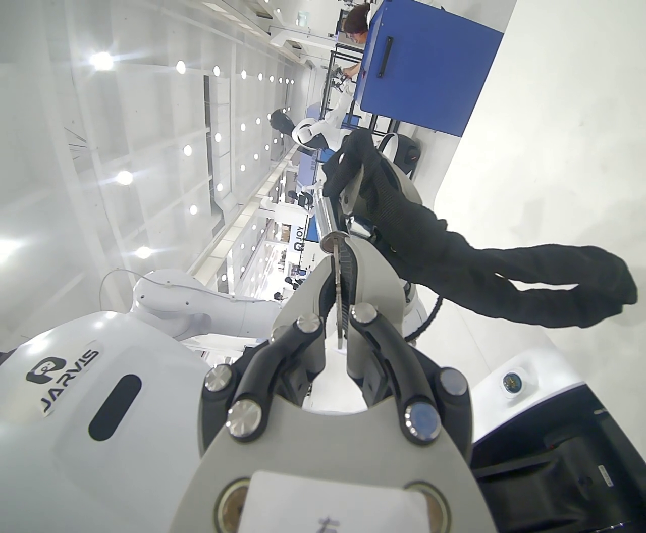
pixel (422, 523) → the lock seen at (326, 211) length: 13.6 cm
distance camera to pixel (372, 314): 8.8 cm
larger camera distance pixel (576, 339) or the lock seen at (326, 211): pixel (576, 339)
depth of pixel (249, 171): 606.3 cm
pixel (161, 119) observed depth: 359.4 cm
